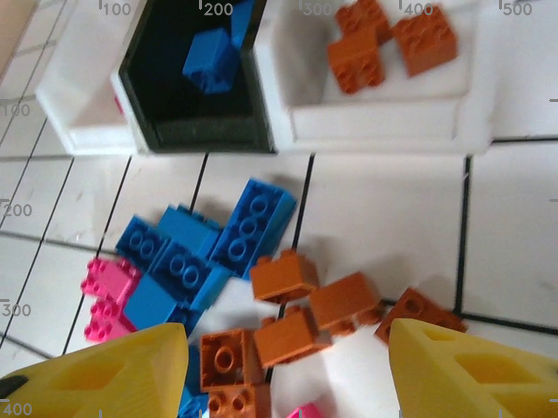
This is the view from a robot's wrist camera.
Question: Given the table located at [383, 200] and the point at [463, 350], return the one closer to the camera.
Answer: The point at [463, 350].

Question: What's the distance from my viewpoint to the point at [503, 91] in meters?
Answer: 0.202 m.

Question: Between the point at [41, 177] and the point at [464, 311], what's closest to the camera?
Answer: The point at [464, 311].

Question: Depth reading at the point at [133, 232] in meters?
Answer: 0.281 m.

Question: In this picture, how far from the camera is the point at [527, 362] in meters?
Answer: 0.065 m.

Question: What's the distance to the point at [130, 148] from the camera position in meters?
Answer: 0.295 m.

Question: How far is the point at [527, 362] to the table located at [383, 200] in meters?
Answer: 0.154 m.

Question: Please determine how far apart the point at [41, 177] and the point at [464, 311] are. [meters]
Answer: 0.461 m.

